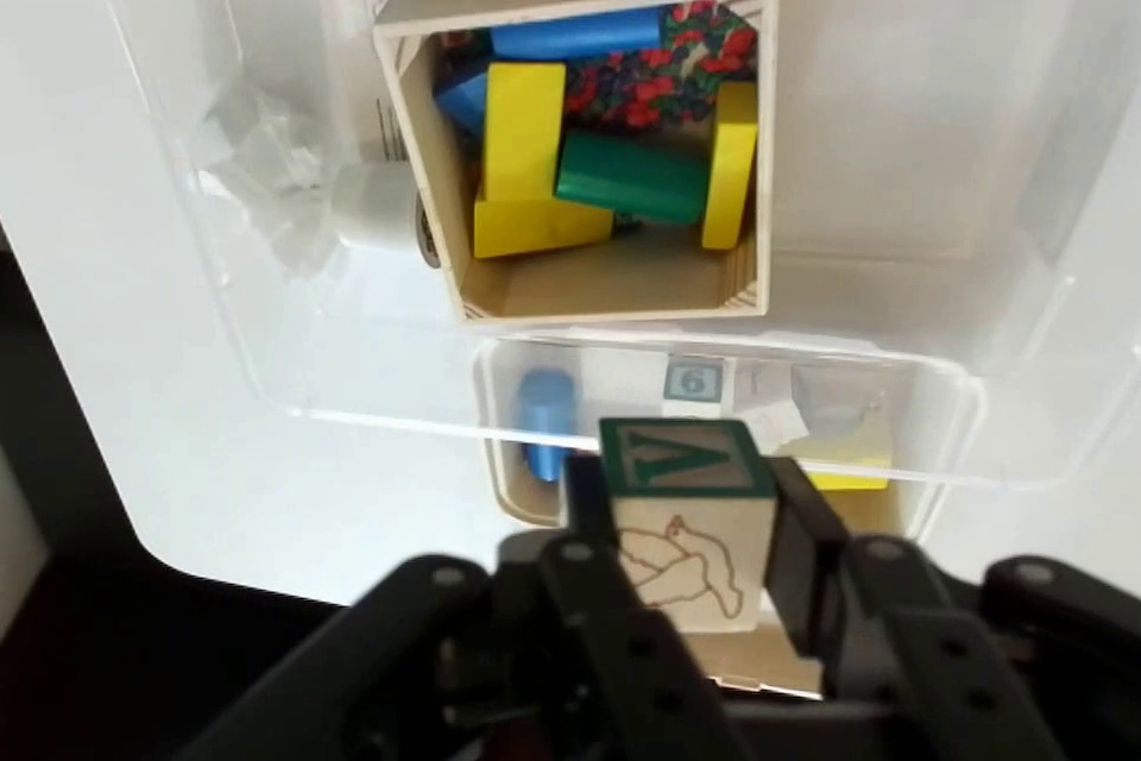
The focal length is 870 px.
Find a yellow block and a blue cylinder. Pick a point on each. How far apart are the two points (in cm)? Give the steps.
Yellow block: at (736, 93), depth ≈ 33.9 cm
Blue cylinder: at (546, 390), depth ≈ 46.8 cm
Gap in the image plane ≈ 13.0 cm
Depth gap = 46.8 - 33.9 = 12.9 cm
Straight-line distance = √(gap in the image plane² + depth gap²) = √(13.0² + 12.9²) = 18.3 cm
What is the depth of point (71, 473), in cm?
110.4
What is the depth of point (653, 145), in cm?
36.6
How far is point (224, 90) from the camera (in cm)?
38.0
